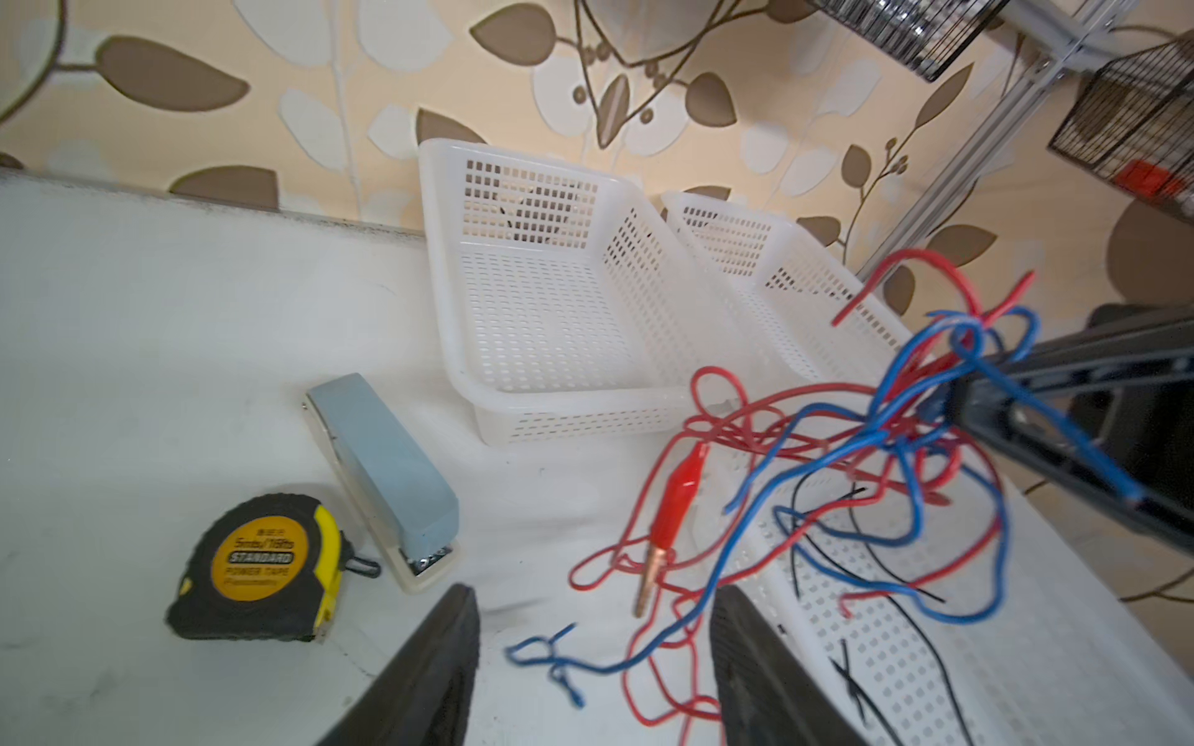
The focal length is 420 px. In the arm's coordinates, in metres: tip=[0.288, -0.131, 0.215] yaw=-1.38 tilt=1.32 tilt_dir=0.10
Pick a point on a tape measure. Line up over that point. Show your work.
Tape measure: pixel (267, 566)
Going straight down, the gripper lands: below the picture
Offset right in the picture ≈ -0.125 m
Offset up in the picture ≈ 0.066 m
Picture right, in the arm's axes = (cos(yaw), sin(yaw)) = (cos(-1.38), sin(-1.38)) = (0.190, -0.982)
Picture up, in the arm's axes = (-sin(yaw), cos(yaw)) = (0.982, 0.190)
Move = offset right · picture right + offset up · picture up = -0.125 · (0.190, -0.982) + 0.066 · (0.982, 0.190) = (0.041, 0.135) m
Target = tip + move = (0.288, -0.131) + (0.041, 0.135) = (0.329, 0.004) m
Length of the move = √(0.041² + 0.135²) = 0.141 m
Already lined up (within 0.02 m)? 0.141 ≥ 0.02, so no
